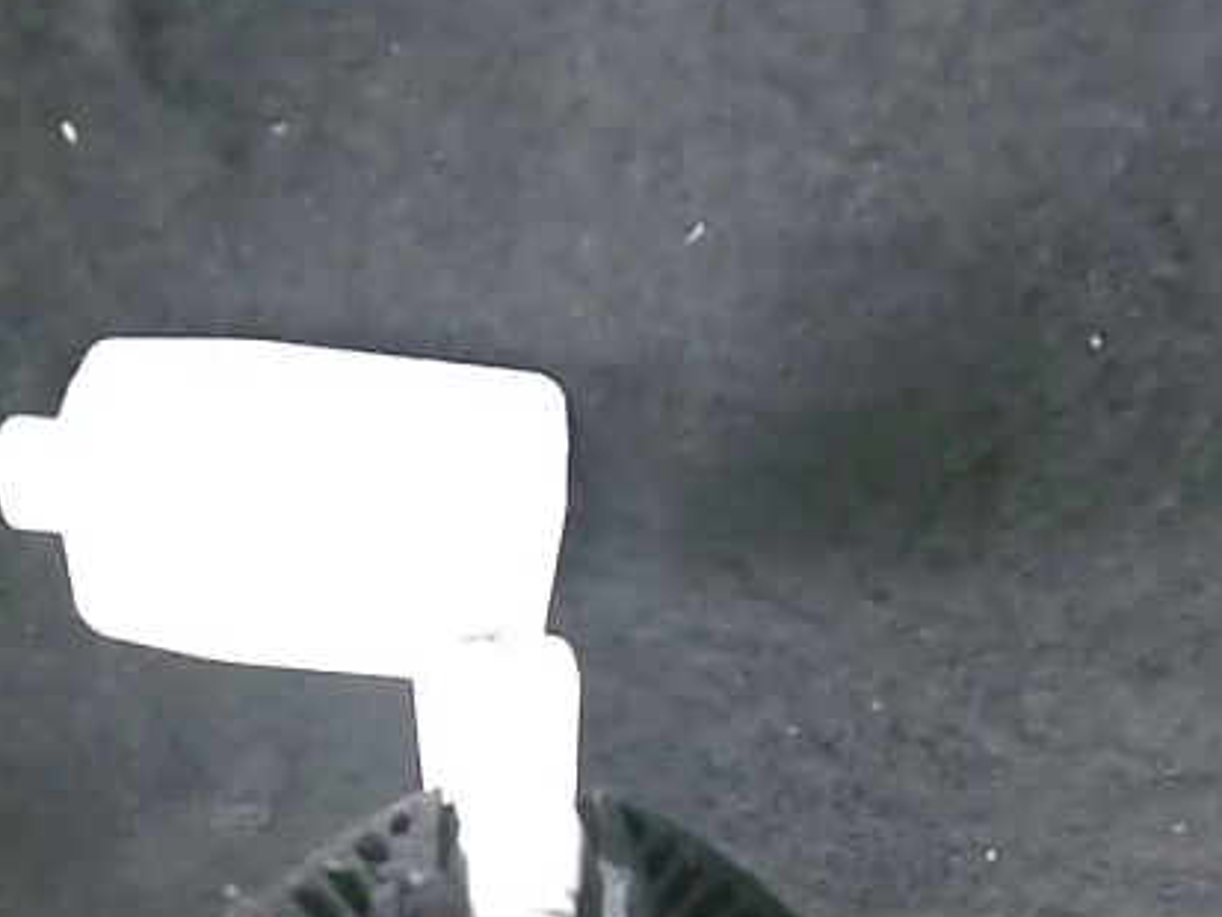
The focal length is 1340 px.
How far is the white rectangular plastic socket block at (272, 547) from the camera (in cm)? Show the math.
True size ~ 3.3 cm
Edge pixels: (259, 665), (295, 347)
Size in pixels = sqrt((295 - 259)**2 + (665 - 347)**2) = 320 px
Depth = focal length * true size / size in pixels = 1340 * 3.3 / 320 = 13.8 cm
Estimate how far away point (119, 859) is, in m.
0.19
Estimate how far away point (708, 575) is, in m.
0.16
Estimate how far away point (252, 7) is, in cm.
11.6
